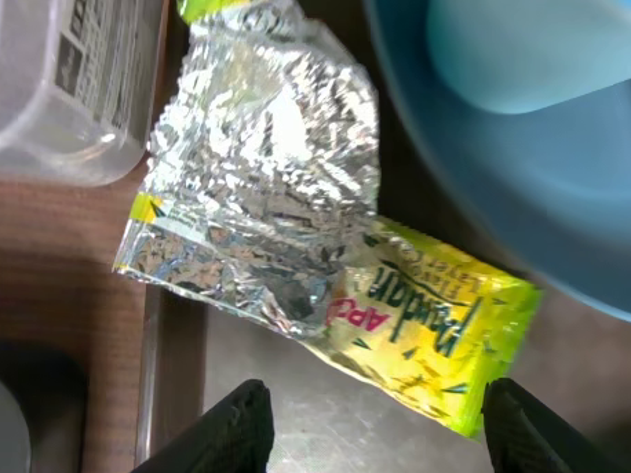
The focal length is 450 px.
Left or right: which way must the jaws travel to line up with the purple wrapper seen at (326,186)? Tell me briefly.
No purple wrapper in view, so I can't say.
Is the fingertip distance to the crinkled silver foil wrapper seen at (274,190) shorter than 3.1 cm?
Nope.
